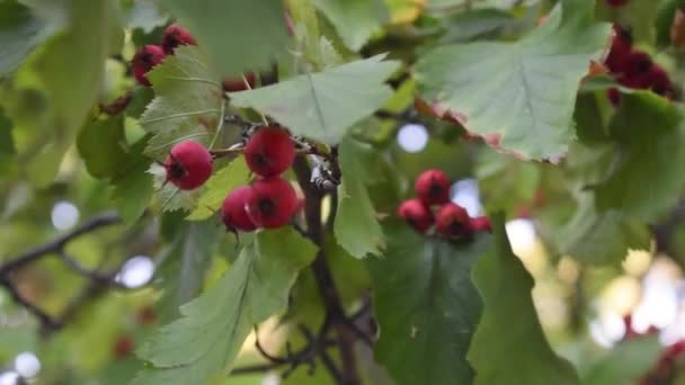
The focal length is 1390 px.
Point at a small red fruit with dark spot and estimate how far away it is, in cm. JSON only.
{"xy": [269, 151], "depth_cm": 38.8}
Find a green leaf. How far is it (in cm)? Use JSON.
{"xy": [325, 98], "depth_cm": 35.1}
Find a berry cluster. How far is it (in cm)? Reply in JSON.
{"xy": [243, 198], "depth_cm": 40.3}
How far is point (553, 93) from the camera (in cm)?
41.5
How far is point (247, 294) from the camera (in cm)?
40.4
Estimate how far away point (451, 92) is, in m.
0.441
